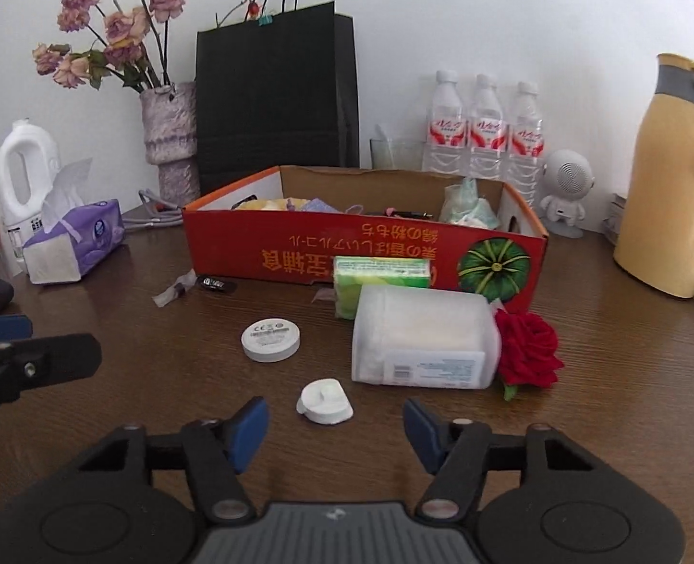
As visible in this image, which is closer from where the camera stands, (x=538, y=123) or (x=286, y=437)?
(x=286, y=437)

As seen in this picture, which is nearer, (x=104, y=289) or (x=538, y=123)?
(x=104, y=289)

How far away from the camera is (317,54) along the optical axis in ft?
1.406

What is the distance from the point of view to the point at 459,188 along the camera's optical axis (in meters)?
0.414

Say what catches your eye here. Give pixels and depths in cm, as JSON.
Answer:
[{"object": "red cardboard box", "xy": [320, 241], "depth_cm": 29.5}, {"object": "red rose", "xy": [529, 349], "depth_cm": 19.0}, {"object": "round white disc", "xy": [271, 340], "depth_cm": 23.5}, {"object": "small white cap", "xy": [325, 402], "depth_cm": 18.5}, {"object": "brown table", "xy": [600, 310], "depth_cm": 28.6}, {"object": "translucent plastic tub", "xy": [425, 342], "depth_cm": 18.8}]

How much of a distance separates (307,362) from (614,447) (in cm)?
20.6

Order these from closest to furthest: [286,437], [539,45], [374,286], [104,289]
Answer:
[286,437]
[374,286]
[104,289]
[539,45]

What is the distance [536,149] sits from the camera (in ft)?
1.494

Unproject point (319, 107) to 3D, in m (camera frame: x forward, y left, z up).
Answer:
(0.464, 0.038, 0.249)

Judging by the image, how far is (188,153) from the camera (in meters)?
0.567

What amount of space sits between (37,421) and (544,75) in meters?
0.738

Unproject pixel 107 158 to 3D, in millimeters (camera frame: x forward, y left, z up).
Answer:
(711, 589, 328)

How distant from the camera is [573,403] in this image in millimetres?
186

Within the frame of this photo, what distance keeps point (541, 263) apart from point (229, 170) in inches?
19.04

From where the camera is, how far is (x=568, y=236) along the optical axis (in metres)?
0.471

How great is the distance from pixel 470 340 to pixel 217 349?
0.561 feet

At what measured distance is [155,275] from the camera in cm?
35.7

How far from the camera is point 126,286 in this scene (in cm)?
33.7
